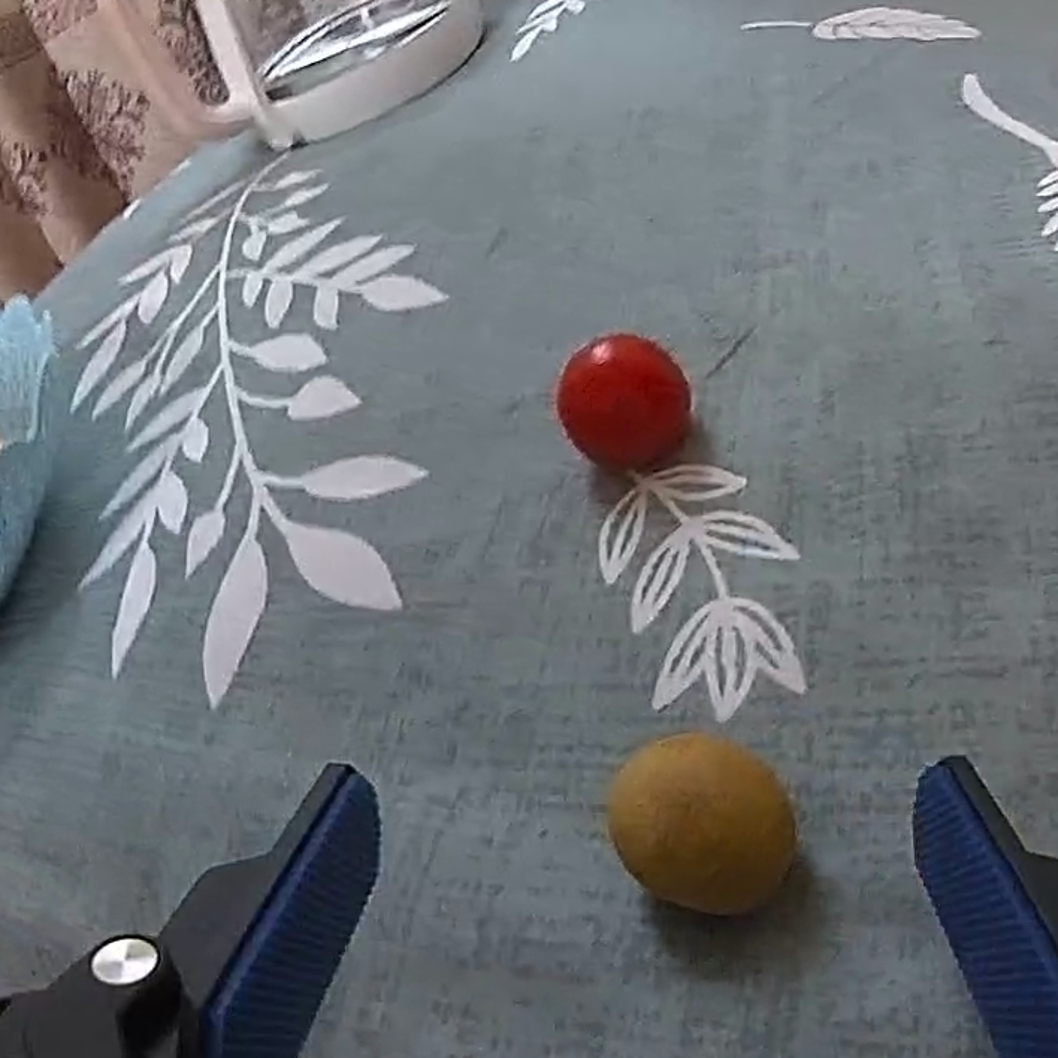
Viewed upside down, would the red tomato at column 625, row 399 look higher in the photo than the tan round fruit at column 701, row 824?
no
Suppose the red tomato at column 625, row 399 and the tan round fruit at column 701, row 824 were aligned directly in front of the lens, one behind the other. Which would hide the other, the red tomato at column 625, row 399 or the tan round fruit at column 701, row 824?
the tan round fruit
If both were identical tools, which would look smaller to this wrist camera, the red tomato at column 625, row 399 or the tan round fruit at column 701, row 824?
the red tomato
